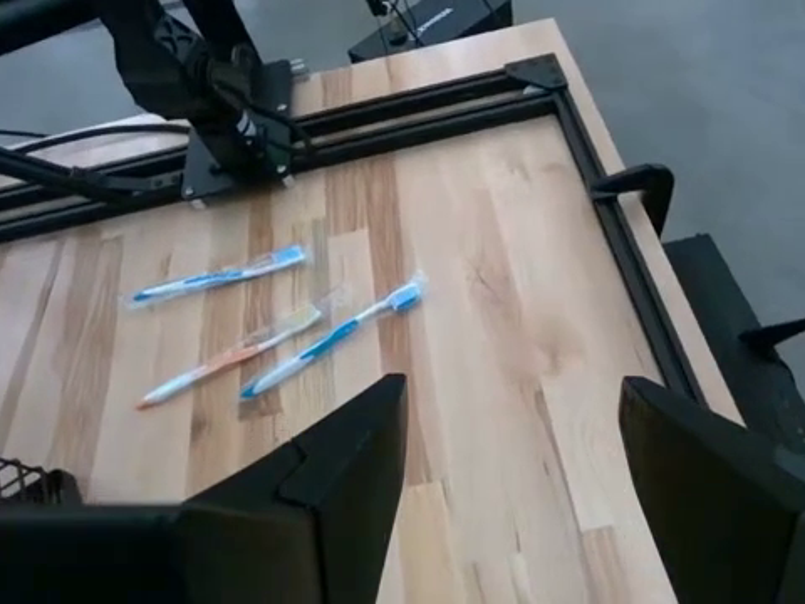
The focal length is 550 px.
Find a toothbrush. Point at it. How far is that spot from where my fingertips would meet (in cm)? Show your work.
Where the fingertips would meet: at (516, 396), depth: about 10.9 cm
Toothbrush: at (401, 301), depth: about 50.3 cm
Forward = object depth - fingertip depth = 50.3 - 10.9 = 39.4 cm
Right of the fingertips: about -6.7 cm
Down from the fingertips: about -2.1 cm
Distance = sqrt(forward^2 + right^2 + down^2) = sqrt(39.4^2 + (-6.7)^2 + (-2.1)^2) = 40.0 cm
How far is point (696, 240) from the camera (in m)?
0.93
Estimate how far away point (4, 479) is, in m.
0.47
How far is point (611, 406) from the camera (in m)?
0.43
